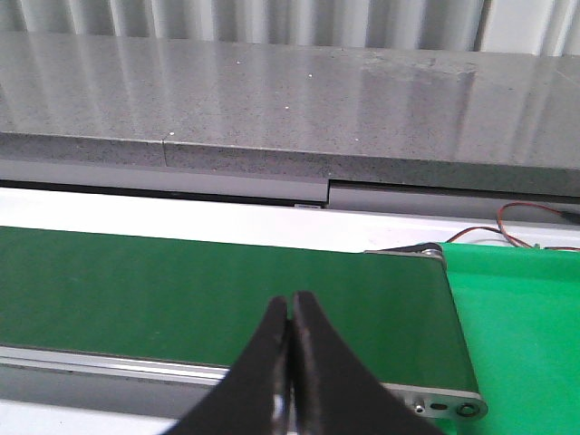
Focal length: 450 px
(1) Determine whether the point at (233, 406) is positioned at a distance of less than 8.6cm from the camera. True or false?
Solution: true
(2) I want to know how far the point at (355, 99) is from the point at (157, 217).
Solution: Roughly 38.7cm in a straight line.
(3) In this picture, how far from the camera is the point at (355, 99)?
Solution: It's 76.7cm away.
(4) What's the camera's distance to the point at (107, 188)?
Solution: Roughly 65.5cm.
